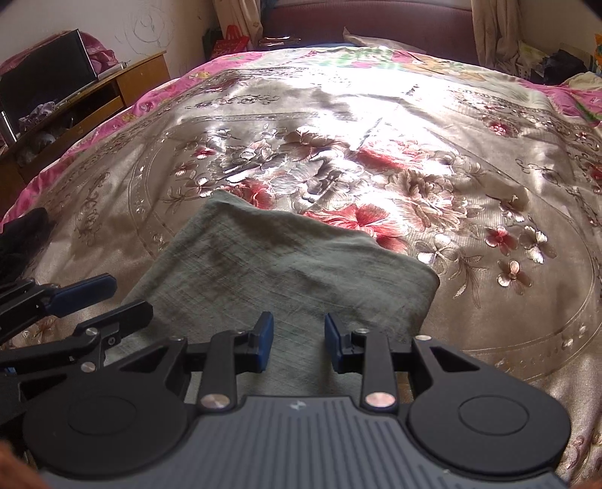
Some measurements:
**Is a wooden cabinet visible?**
yes

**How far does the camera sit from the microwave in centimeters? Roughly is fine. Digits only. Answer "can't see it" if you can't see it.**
can't see it

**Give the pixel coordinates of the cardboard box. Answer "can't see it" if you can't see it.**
can't see it

